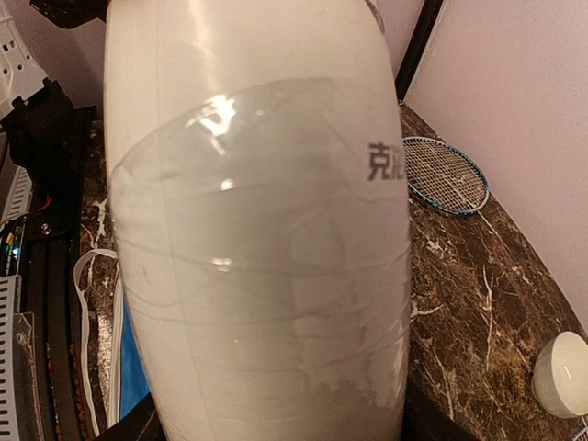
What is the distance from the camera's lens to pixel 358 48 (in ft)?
0.17

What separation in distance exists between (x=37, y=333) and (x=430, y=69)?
88.2 cm

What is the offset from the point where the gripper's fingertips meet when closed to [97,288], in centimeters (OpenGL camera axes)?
(-20.4, -2.2, -20.2)

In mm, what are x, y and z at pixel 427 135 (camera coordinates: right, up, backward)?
(314, 189, -631)

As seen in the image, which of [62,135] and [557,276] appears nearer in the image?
[62,135]

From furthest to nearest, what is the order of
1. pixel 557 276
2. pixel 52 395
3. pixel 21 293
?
pixel 557 276 > pixel 21 293 > pixel 52 395

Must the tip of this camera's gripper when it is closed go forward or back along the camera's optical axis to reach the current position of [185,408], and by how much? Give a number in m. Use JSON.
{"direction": "back", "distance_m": 0.040}

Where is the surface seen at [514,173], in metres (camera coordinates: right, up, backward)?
(0.457, 0.096, -0.511)

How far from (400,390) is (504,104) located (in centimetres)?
65.9

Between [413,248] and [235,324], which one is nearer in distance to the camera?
[235,324]

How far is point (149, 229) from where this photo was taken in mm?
51

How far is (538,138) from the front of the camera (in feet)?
1.46

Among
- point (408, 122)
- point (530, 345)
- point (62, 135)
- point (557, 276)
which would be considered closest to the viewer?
point (62, 135)

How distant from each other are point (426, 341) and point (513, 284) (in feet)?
0.70

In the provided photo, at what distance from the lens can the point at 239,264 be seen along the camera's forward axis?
0.157 feet

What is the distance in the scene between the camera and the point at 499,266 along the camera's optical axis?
42.0cm

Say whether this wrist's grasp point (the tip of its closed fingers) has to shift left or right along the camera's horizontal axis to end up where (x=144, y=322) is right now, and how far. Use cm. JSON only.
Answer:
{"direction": "left", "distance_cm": 2.8}

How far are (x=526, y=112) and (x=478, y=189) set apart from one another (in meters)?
0.19

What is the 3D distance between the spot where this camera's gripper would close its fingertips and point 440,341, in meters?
0.31

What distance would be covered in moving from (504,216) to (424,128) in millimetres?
270

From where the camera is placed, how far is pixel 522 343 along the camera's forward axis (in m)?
0.34

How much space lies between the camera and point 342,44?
0.05 metres

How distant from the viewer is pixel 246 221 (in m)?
0.05

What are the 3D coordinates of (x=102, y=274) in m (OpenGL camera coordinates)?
(-0.204, -0.059, -0.308)

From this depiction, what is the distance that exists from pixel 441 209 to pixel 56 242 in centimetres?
55.9

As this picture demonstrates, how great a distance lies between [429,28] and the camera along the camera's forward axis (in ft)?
1.98
